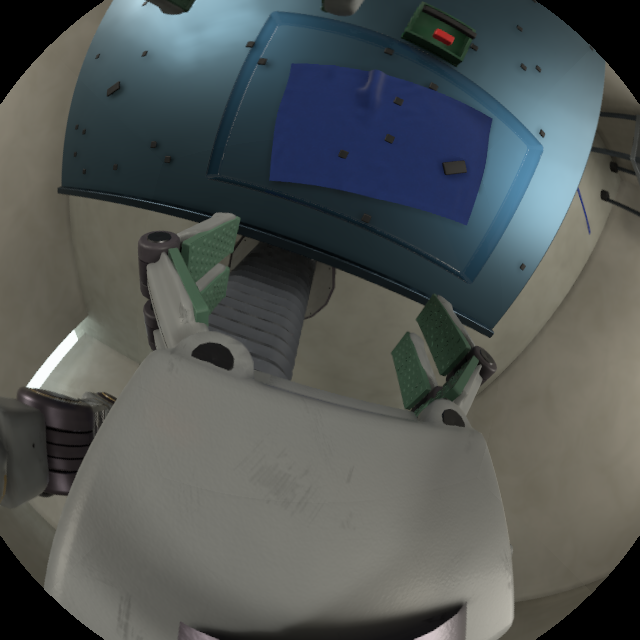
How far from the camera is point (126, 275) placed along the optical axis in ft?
5.012

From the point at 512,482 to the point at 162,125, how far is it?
2963 mm

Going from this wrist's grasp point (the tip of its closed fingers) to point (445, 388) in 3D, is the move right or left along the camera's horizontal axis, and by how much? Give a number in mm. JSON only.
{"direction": "right", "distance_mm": 38}

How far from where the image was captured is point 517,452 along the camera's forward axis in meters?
1.314

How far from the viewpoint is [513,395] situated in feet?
5.373

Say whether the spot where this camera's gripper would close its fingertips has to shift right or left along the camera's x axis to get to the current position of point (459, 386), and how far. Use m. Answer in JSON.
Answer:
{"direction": "right", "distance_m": 0.040}

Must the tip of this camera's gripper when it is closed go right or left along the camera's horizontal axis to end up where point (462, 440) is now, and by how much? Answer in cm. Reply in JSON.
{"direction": "right", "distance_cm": 2.8}

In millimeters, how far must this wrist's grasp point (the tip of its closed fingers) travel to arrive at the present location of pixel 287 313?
535

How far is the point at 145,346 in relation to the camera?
2.048 metres

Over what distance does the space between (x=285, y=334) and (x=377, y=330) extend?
1200mm

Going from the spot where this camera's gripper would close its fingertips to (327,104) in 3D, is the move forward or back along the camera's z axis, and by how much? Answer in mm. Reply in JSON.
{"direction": "forward", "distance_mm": 179}

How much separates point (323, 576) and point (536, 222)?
2.383 feet

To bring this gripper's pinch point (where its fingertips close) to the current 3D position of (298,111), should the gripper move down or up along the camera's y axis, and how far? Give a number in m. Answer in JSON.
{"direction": "up", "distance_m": 0.386}

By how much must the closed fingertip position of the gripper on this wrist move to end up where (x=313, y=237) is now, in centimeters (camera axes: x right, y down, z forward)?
(-1.8, -16.4, 35.6)

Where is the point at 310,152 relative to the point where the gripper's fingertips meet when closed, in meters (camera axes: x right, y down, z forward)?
(-0.022, -0.311, 0.243)

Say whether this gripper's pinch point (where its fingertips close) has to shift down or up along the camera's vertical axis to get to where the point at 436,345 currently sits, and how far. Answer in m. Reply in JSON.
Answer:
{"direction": "down", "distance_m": 0.028}

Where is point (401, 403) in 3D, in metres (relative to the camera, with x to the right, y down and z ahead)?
(0.850, 0.871, 2.217)

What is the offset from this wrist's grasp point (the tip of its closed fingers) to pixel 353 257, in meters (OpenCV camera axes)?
(0.071, -0.125, 0.377)

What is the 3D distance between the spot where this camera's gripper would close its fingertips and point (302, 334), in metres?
1.633

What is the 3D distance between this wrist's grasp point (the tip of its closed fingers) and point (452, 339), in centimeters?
7.1
